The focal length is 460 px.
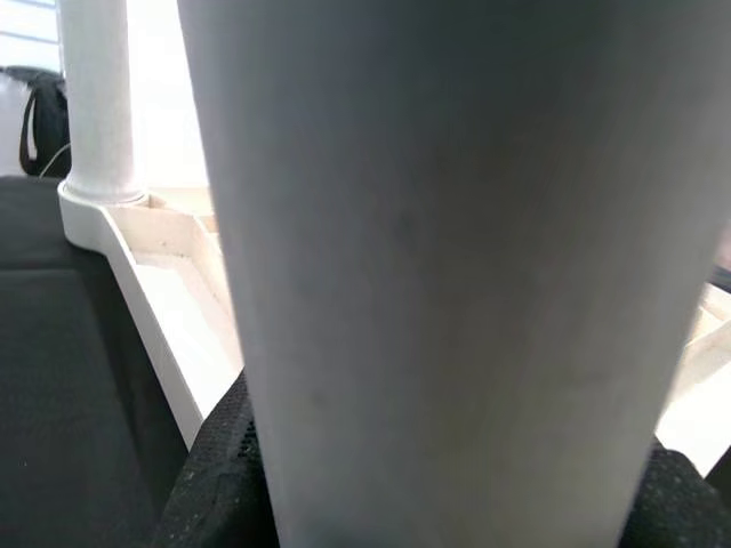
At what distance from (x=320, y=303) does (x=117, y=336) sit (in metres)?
0.279

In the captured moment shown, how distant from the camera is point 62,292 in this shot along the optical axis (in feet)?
1.016

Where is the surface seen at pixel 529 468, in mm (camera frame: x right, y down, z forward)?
(20, 25, 57)

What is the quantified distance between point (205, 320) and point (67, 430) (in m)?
0.104

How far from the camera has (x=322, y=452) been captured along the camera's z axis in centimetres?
6.0

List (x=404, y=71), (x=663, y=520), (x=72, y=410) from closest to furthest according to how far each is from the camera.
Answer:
1. (x=404, y=71)
2. (x=663, y=520)
3. (x=72, y=410)

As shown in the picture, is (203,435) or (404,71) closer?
(404,71)

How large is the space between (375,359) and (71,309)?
31.1 centimetres

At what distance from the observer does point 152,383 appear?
0.850 ft

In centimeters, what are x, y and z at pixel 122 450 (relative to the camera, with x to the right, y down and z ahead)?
(-11.7, 8.8, 22.2)

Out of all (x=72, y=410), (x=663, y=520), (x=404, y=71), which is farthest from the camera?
(x=72, y=410)

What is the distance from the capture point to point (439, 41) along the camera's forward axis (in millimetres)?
40

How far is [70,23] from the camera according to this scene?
309 mm

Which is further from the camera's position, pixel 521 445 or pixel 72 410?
pixel 72 410

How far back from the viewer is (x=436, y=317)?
0.049 meters

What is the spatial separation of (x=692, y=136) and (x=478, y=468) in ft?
0.141

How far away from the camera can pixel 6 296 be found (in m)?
0.294

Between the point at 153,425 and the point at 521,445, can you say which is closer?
the point at 521,445

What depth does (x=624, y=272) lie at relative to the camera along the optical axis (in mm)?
47

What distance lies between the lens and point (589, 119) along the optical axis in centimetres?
4.1

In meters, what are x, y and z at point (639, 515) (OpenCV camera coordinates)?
(0.038, 0.034, 0.064)

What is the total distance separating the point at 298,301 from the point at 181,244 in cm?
34.4

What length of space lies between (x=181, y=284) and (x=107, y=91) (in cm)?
14.5
